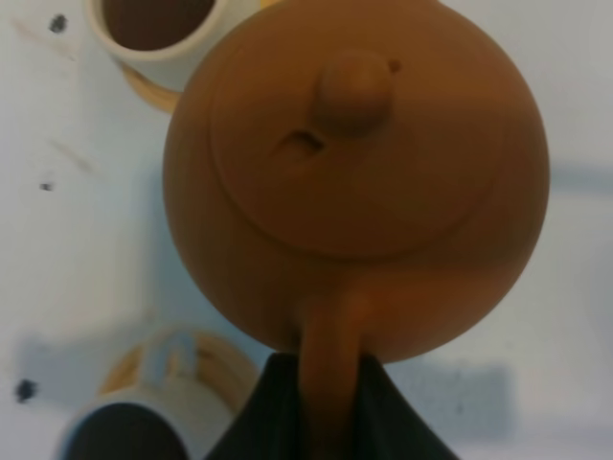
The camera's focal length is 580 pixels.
The spot at <200, 390> appears at a camera distance of 203 millimetres.
The spot at <547, 25> appears at a camera distance of 203 millimetres.
The spot at <251, 214> appears at a camera distance of 114 millimetres.
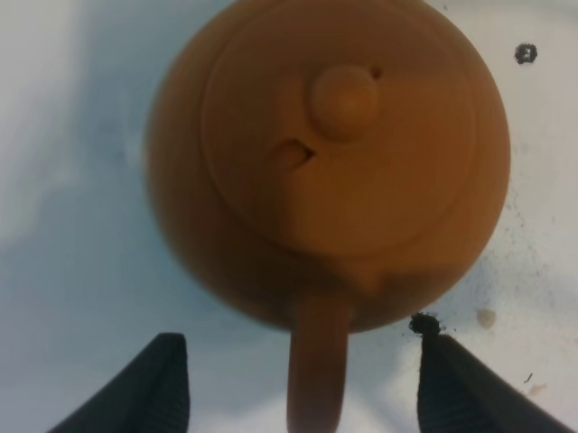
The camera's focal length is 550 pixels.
The spot at <44, 211> appears at a camera distance of 177 millimetres.
The spot at <546, 392> appears at a camera distance of 175 millimetres.
The spot at <327, 109> appears at a camera distance of 107 millimetres.
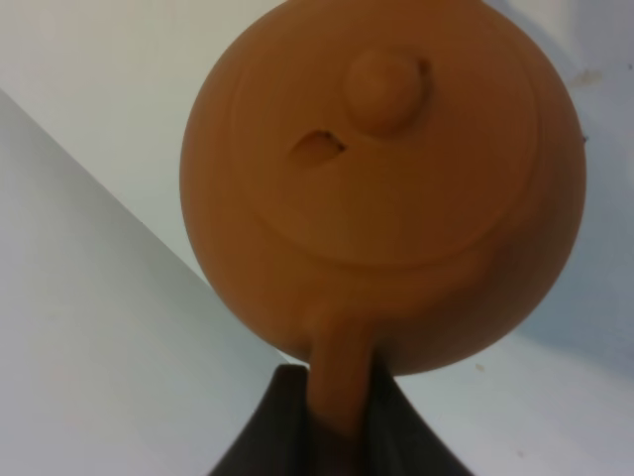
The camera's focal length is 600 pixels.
The spot at <146, 247> appears at a camera distance of 463 millimetres.
The spot at <142, 227> appears at a camera distance of 450 millimetres.
The spot at <37, 45> appears at a camera distance of 399 millimetres.
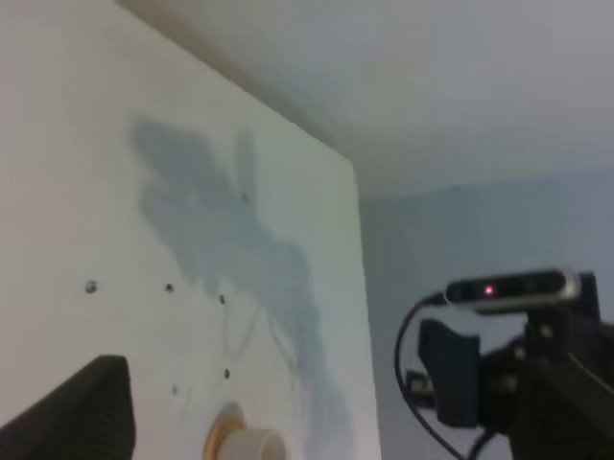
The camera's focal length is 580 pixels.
The spot at <218, 285> appears at a camera distance of 474 millimetres.
The spot at <544, 200> appears at a camera distance of 1028 millimetres.
The spot at <484, 197> appears at a camera distance of 1061 millimetres.
